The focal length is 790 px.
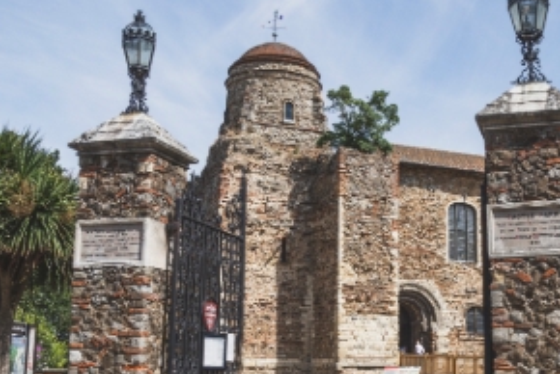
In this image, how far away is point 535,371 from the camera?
7331 millimetres

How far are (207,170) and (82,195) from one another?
21637 millimetres

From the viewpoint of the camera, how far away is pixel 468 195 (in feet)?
99.3

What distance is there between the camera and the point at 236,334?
10207mm

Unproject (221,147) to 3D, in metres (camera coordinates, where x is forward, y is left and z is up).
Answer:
(30.04, 2.14, 1.44)

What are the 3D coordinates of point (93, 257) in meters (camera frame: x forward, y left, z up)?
(9.59, 2.17, -0.84)

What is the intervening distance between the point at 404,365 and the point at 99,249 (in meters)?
19.3

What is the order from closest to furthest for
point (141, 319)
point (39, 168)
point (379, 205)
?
point (141, 319) < point (39, 168) < point (379, 205)

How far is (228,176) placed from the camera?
28744 mm

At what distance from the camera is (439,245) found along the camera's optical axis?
29.5 metres

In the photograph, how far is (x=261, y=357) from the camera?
90.5 feet

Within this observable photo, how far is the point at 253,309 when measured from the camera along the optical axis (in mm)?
28071

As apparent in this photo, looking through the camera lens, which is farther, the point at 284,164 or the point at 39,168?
the point at 284,164

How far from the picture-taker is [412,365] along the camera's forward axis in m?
27.0

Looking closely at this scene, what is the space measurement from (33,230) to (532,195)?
29.1 feet

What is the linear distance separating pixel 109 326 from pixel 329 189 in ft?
63.3

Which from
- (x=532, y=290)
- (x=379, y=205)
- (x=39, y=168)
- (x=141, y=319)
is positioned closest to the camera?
(x=532, y=290)

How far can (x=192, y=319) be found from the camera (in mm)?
9618

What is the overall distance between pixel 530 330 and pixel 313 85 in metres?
25.5

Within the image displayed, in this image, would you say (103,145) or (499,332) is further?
(103,145)

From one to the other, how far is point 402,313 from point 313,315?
426 centimetres

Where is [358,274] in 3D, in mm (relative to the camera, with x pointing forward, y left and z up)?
(26910, -2699, -3038)
